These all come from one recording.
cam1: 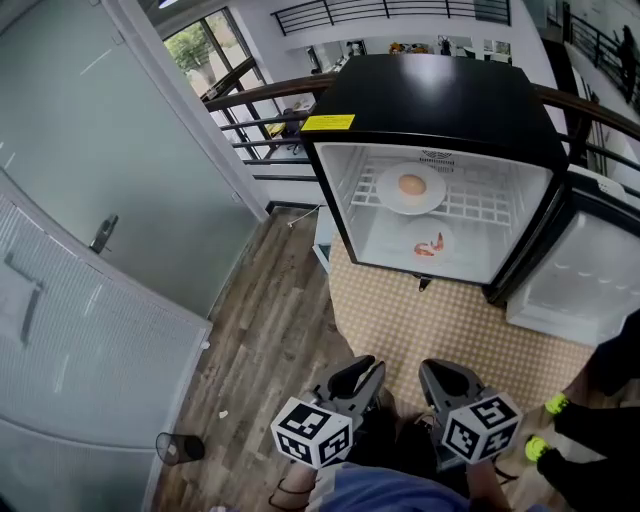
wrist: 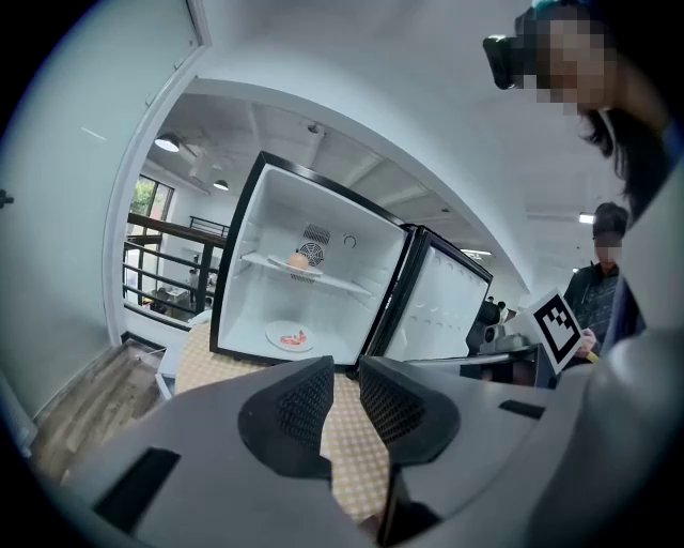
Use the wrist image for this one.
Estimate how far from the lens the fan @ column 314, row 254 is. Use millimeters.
About 544 millimetres from the camera.
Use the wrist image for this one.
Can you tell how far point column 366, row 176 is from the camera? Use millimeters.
About 3542 millimetres.
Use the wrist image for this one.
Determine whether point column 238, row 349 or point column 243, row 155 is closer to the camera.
I'd say point column 238, row 349.
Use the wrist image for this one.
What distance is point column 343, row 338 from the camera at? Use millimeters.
Roughly 540 millimetres.
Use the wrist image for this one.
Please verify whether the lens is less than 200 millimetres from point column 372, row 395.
Yes.
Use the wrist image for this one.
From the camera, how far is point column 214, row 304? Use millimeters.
It's 292 millimetres away.
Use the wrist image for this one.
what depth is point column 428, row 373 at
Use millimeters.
Around 79 millimetres.
